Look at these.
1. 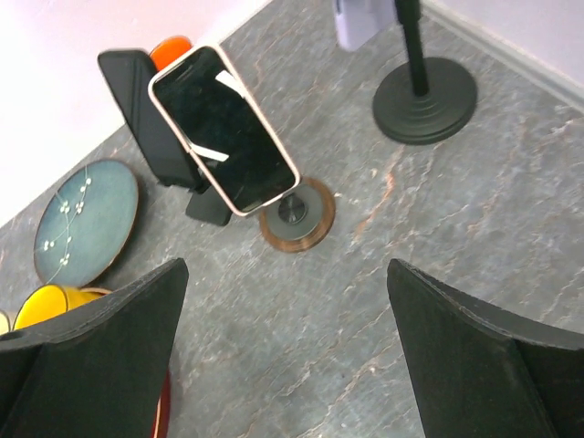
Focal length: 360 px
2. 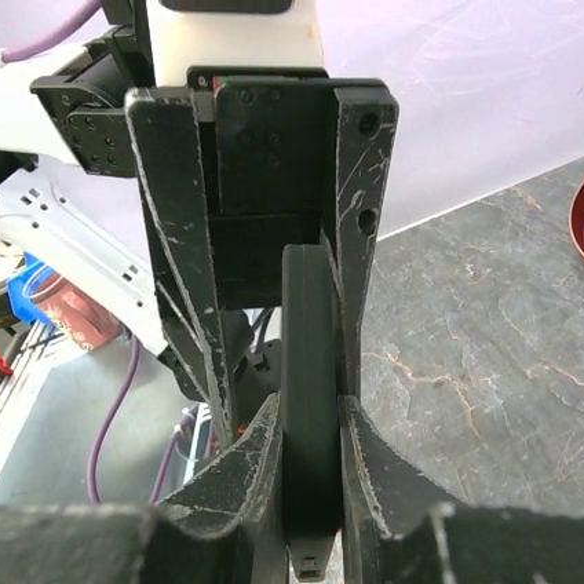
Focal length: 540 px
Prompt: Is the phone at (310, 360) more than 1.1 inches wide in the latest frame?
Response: No

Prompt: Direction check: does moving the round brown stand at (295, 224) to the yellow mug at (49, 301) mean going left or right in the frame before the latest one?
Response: Left

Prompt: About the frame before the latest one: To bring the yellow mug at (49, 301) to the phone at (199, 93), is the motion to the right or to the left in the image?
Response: Right

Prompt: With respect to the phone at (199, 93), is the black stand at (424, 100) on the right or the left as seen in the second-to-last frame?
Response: Right

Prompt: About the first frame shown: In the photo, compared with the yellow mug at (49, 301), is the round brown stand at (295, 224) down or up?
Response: Up

